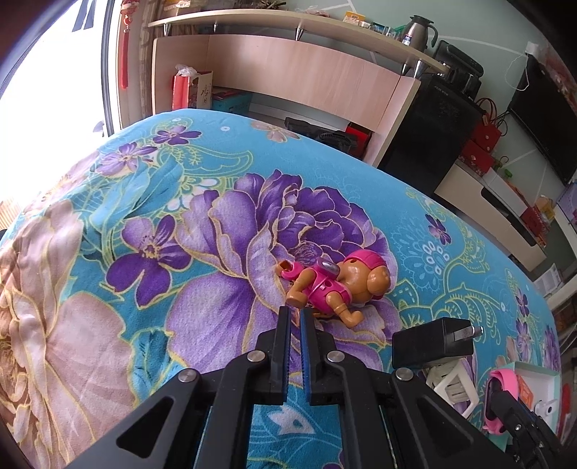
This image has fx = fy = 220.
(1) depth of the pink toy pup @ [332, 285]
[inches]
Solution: 5.4 in
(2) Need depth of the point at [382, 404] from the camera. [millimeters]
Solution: 64 mm
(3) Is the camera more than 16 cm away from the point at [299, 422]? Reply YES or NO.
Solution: NO
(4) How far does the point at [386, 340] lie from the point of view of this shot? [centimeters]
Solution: 14.8 cm
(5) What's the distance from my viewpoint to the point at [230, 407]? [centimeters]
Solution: 5.2 cm
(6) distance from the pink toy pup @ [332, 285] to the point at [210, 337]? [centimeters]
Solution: 8.3 cm
